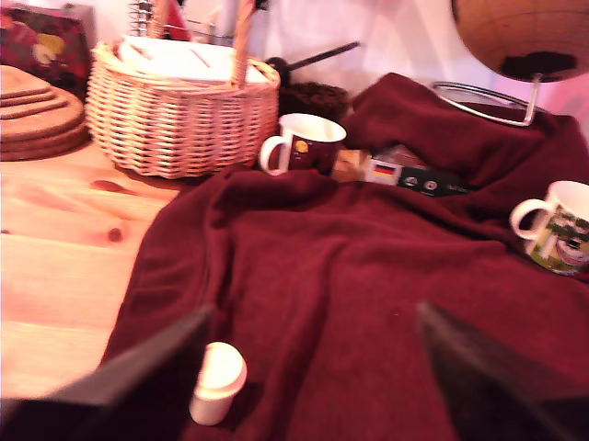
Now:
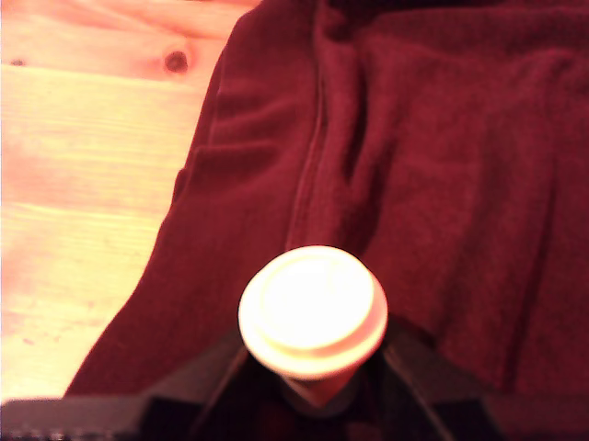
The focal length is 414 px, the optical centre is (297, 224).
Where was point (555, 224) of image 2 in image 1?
[325, 331]
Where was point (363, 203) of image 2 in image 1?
[225, 320]
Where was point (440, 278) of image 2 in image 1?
[261, 359]
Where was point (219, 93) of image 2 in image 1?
[146, 257]
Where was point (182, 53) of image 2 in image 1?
[119, 229]
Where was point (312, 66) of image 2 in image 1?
[202, 242]
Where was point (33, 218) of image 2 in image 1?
[22, 330]
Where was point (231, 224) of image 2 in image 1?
[148, 332]
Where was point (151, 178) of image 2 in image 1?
[98, 307]
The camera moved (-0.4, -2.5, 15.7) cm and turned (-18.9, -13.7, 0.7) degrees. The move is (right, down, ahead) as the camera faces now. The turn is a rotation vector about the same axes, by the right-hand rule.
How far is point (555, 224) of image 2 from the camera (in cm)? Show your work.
Same point in image 1: (325, 331)
Lens distortion: small
Without the rotation = (325, 331) rotated by (18.9, 13.7, -0.7) degrees = (427, 192)
Shift in x = 427 - 555 = -128 px
Pixels from centre = 427 - 297 = 130 px
Depth = (focal length * move right - pixels from centre * move ahead) / shift = (414 * (-0.4) - 130 * 15.7) / (-128) = (-165.6 - 2041) / (-128) = -2206.6 / (-128) = 17.2 cm
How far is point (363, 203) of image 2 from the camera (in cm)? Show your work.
Same point in image 1: (225, 320)
Lens distortion: small
Without the rotation = (225, 320) rotated by (18.9, 13.7, -0.7) degrees = (326, 181)
Shift in x = 326 - 363 = -37 px
Pixels from centre = 326 - 297 = 29 px
Depth = (focal length * move right - pixels from centre * move ahead) / shift = (414 * (-0.4) - 29 * 15.7) / (-37) = (-165.6 - 455.3) / (-37) = -620.9 / (-37) = 16.8 cm
